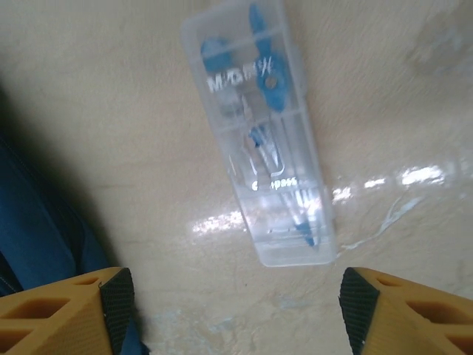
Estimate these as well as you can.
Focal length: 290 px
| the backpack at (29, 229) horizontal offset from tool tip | left by 11.2 centimetres |
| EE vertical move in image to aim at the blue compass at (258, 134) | up |
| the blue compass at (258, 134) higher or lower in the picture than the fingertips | higher |
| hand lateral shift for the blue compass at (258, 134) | right by 0.9 centimetres |
